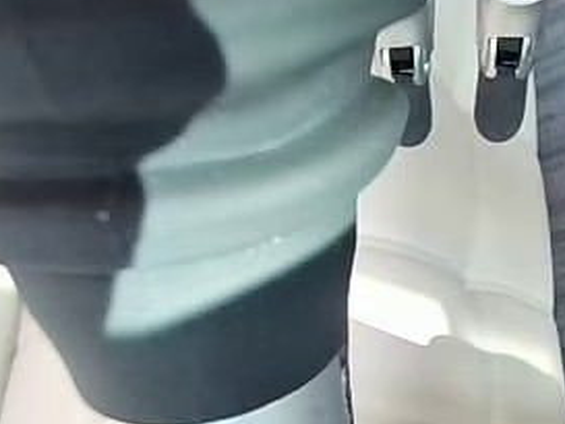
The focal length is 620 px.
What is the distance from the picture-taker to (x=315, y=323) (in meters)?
0.062

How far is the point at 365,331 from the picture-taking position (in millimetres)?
469

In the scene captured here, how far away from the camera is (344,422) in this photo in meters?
0.071

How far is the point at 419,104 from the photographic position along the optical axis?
0.479 ft

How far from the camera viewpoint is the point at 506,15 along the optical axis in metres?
0.142

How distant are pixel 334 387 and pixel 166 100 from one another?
35 millimetres

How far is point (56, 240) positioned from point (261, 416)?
0.025m

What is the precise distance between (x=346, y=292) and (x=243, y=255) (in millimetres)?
15

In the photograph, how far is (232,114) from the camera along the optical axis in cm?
5.0

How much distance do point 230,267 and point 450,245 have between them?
54.4 cm

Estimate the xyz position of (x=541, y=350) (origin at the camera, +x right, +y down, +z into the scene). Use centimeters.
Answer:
(25.7, 13.8, 58.1)

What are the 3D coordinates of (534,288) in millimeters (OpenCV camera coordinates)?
(270, 81, 631)

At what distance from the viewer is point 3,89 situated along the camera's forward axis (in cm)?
5.1

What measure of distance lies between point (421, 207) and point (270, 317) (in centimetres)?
52.6

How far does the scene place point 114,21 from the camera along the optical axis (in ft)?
0.150

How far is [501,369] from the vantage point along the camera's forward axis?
0.534 m

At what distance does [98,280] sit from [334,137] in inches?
0.91

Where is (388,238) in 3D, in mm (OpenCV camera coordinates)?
(89, 22, 520)
